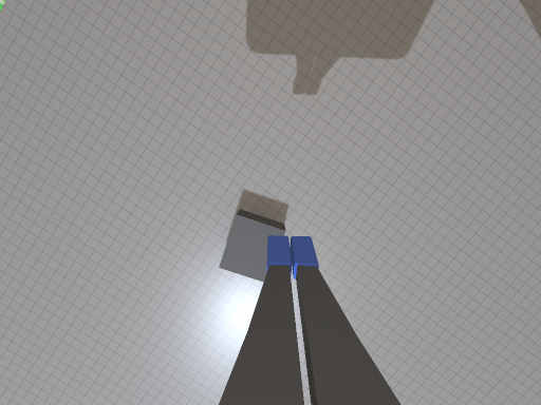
How far away from the viewer does the spot at <396, 74> sit in meters? Reply in plain English.
Answer: 0.234 m, roughly.
From the viewpoint of this shot, is the block near <249, 245> under 0.1 m away? (Y/N)
Answer: N.
If I'm looking through this camera, how far away is the spot at <482, 169> in meters? Reply in plain English.
Answer: About 0.244 m.
